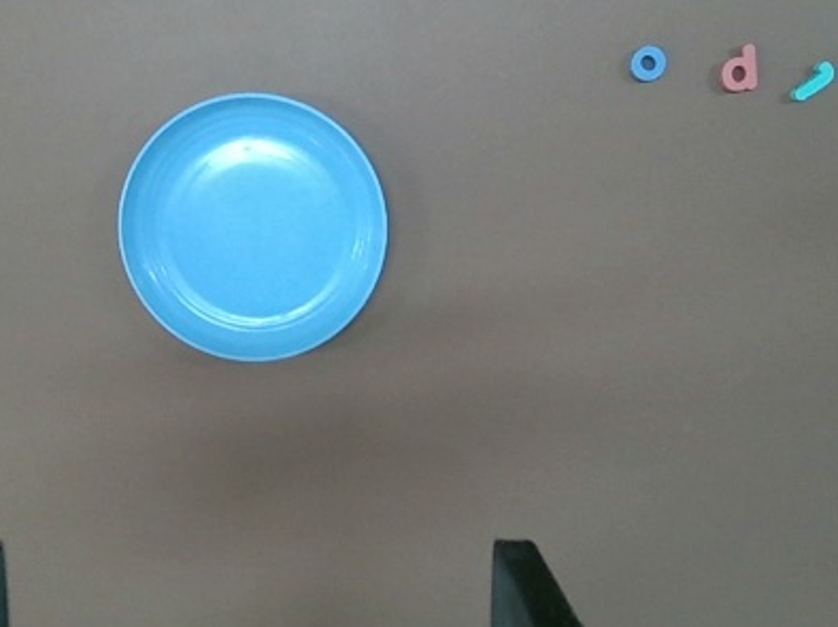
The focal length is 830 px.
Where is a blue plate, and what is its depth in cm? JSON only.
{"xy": [252, 211], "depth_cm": 61.7}
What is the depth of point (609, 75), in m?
0.601
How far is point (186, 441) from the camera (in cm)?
64.9
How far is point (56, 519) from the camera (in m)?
0.662
